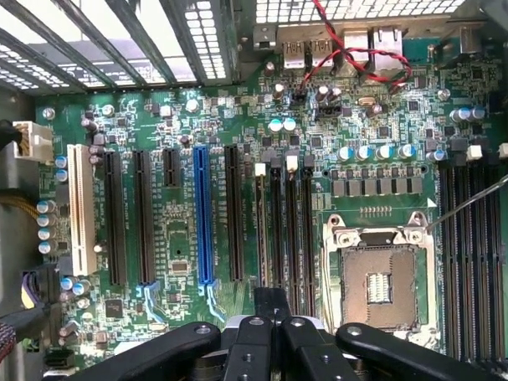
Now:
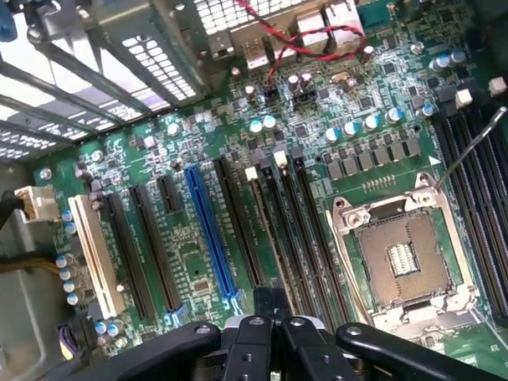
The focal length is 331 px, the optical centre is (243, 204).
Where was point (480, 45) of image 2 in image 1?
[499, 109]
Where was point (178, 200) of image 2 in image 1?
[179, 176]
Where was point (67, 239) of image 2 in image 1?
[54, 186]
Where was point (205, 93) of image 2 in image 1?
[234, 79]
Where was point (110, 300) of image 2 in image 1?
[84, 258]
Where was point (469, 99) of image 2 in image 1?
[480, 155]
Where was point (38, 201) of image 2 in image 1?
[36, 139]
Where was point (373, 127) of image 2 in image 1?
[385, 157]
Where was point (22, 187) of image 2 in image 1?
[22, 120]
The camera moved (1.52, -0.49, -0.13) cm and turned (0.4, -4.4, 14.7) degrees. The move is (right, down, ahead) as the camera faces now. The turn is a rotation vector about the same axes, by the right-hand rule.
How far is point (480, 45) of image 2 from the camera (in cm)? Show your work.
Same point in image 1: (499, 109)
Lens distortion: small
With the camera's turn undone = (499, 109) rotated by (-0.4, 4.4, -14.7) degrees = (506, 37)
Shift in x = 506 − 480 = 26 px
Pixels from centre = 506 − 243 = 263 px
Depth = (focal length × move right − pixels from centre × move ahead) / shift = (331 × 1.52 − 263 × (-0.13)) / 26 = (503.12 − (-34.19)) / 26 = 537.31 / 26 = 20.7 cm
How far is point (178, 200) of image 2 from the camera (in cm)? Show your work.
Same point in image 1: (179, 176)
Lens distortion: small
With the camera's turn undone = (179, 176) rotated by (-0.4, 4.4, -14.7) degrees = (200, 192)
Shift in x = 200 − 178 = 22 px
Pixels from centre = 200 − 243 = -43 px
Depth = (focal length × move right − pixels from centre × move ahead) / shift = (331 × 1.52 − (-43) × (-0.13)) / 22 = (503.12 − 5.59) / 22 = 497.53 / 22 = 22.6 cm
